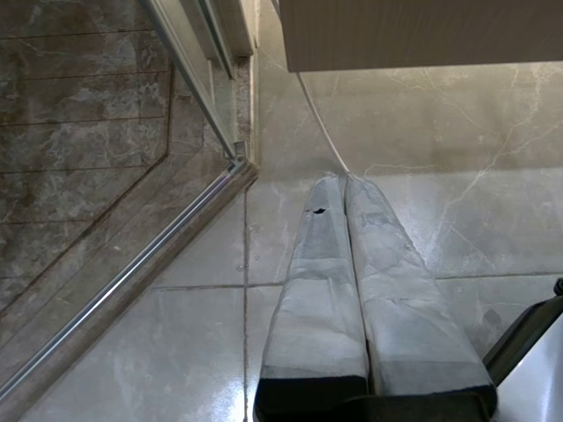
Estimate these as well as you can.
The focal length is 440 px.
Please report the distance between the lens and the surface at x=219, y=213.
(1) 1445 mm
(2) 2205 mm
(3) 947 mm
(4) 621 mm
(4)
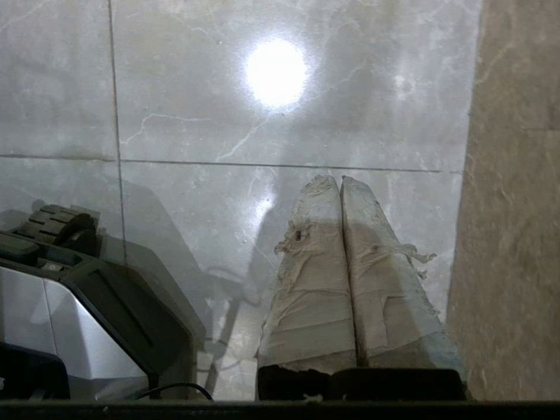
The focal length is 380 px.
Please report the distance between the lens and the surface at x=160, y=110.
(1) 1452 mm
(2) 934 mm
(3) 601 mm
(3)
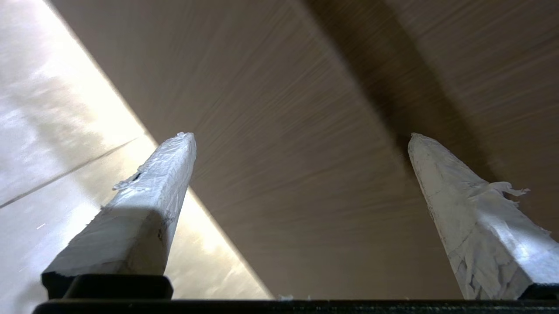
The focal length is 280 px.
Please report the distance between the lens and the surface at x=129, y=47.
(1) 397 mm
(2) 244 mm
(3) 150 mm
(2)
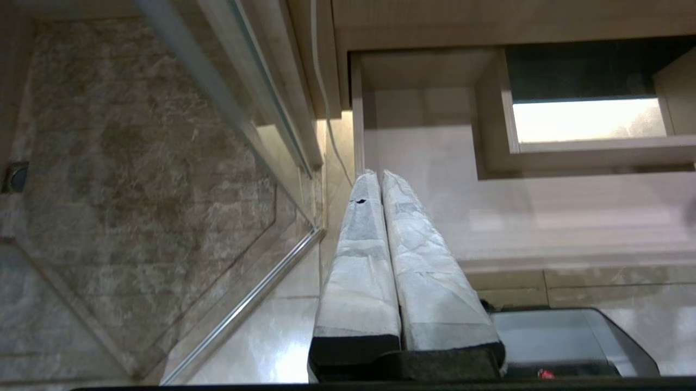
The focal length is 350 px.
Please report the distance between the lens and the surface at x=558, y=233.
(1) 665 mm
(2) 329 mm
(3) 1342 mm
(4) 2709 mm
(1)
